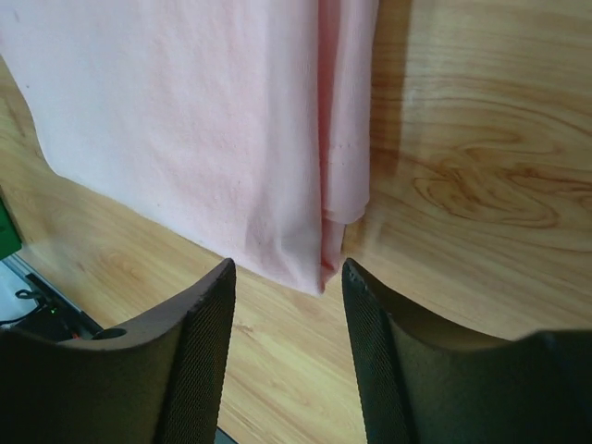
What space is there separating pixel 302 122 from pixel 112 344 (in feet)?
0.301

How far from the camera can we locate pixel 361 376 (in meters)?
0.115

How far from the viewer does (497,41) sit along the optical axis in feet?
0.322

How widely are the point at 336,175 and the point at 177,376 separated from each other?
0.287ft

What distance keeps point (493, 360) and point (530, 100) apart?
8.7 cm

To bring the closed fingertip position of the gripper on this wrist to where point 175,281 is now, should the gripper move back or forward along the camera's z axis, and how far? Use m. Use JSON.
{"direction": "forward", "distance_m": 0.135}

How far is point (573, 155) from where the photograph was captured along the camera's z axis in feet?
0.328

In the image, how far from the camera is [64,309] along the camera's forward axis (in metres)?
0.531

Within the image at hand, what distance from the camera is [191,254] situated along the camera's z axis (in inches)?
9.82

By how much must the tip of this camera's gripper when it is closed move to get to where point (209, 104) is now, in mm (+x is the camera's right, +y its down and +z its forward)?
(-35, -72, 9)

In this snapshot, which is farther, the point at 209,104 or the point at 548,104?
the point at 209,104

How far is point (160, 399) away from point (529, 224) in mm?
117

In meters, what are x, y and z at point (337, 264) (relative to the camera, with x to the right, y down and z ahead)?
(0.020, 0.020, 0.161)

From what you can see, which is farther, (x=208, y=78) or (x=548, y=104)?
(x=208, y=78)

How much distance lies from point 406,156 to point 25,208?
0.480 meters

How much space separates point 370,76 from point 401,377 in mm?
91

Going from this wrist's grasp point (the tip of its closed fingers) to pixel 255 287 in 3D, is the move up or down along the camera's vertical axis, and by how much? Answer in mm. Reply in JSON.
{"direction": "down", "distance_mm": 21}

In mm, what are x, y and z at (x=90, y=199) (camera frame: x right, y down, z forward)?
(-174, -18, 307)

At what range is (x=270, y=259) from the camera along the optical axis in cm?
15.8

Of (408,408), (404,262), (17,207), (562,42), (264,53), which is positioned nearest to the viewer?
(408,408)

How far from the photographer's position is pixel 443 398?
0.184 feet

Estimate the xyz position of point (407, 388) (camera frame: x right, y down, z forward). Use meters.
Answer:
(0.023, 0.033, 0.069)

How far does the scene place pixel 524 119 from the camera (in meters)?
0.103

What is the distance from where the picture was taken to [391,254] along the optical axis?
15.2 centimetres

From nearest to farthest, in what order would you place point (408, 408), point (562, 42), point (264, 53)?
point (408, 408)
point (562, 42)
point (264, 53)

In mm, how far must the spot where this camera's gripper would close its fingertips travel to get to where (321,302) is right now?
52

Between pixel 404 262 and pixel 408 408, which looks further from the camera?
pixel 404 262
